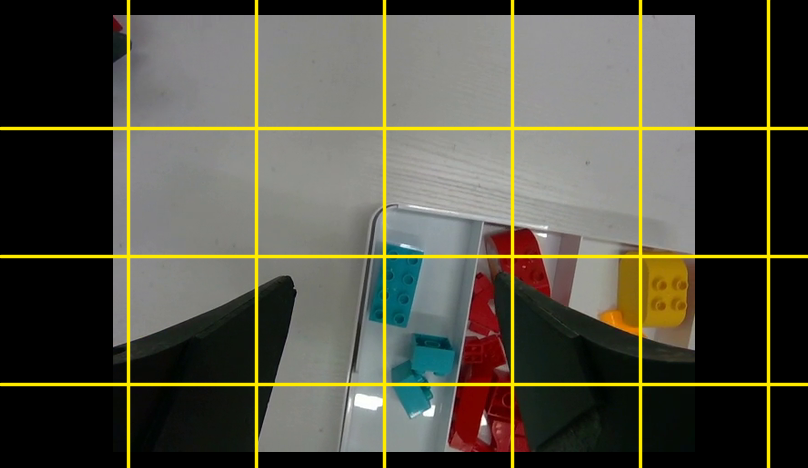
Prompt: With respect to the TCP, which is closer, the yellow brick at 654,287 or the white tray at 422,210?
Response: the white tray

